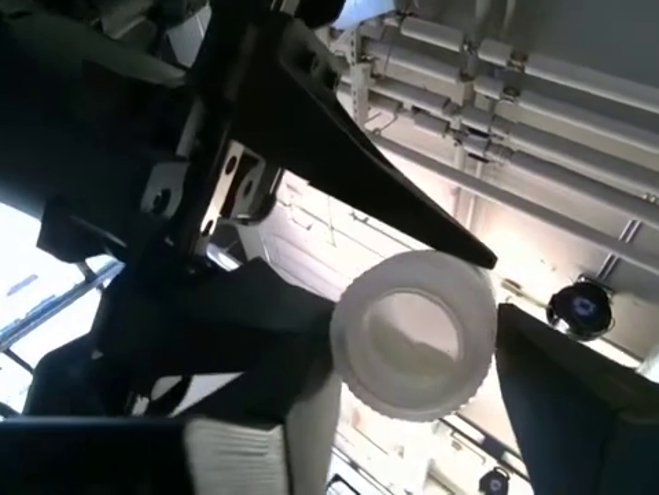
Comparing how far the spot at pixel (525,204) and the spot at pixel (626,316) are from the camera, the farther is the spot at pixel (626,316).
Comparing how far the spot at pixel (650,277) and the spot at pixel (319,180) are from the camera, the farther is the spot at pixel (650,277).
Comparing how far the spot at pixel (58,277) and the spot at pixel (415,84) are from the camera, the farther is the spot at pixel (58,277).
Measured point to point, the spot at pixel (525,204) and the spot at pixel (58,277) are 3.84 m apart.
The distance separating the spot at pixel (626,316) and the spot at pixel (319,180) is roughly 2.88 m.
